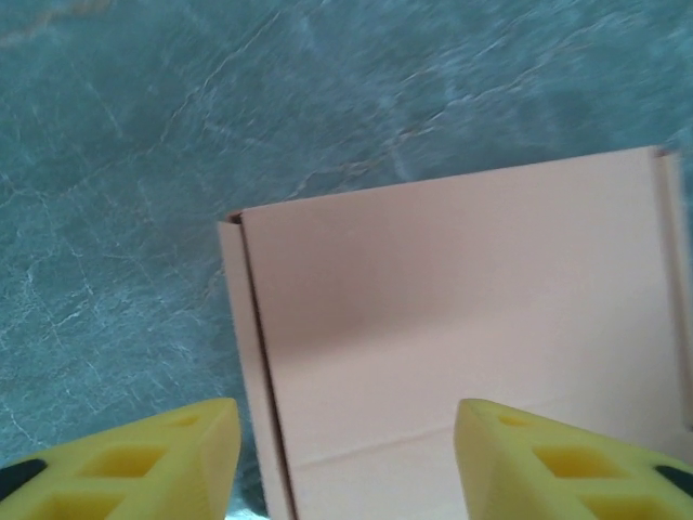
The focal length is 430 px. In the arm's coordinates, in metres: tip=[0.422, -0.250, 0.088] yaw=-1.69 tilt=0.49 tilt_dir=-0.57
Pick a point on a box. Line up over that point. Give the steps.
Box: pixel (525, 287)
Spot straight below the gripper: (322, 377)
Gap right in the picture ≈ 0.066 m
Gap up in the picture ≈ 0.025 m
Picture right, in the arm's axes = (cos(yaw), sin(yaw)) = (cos(-1.69), sin(-1.69)) = (-0.119, -0.993)
Picture up, in the arm's axes = (-sin(yaw), cos(yaw)) = (0.993, -0.119)
Move = gap right × picture right + gap up × picture up = 0.066 × (-0.119, -0.993) + 0.025 × (0.993, -0.119) = (0.017, -0.069) m
New position = tip + move = (0.422, -0.250) + (0.017, -0.069) = (0.439, -0.319) m
Length of the move = √(0.017² + (-0.069)²) = 0.071 m
Lined up already (within 0.02 m)? 0.071 ≥ 0.02, so no
